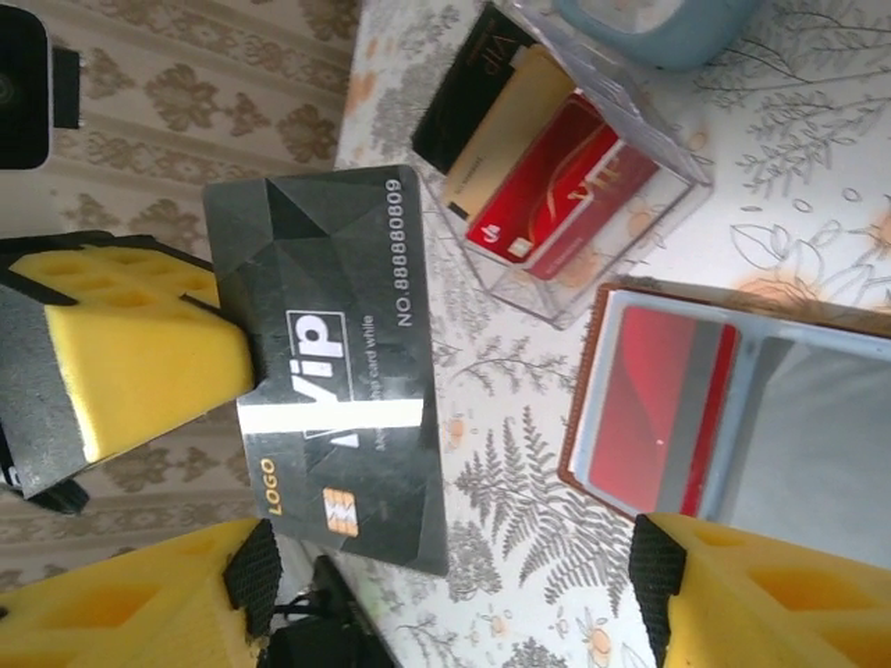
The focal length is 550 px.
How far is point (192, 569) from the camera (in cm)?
7.1
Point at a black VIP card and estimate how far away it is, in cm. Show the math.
Position in the image: (334, 376)
Endpoints: (308, 175), (346, 550)
Apparent size = √((346 − 308)² + (550 − 175)²) = 377 px
Physical size ≈ 8.3 cm
Distance from the camera = focal length × physical size ÷ apparent size = 550 × 8.3 ÷ 377 = 12.1 cm
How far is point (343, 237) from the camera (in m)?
0.10
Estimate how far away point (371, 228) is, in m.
0.10
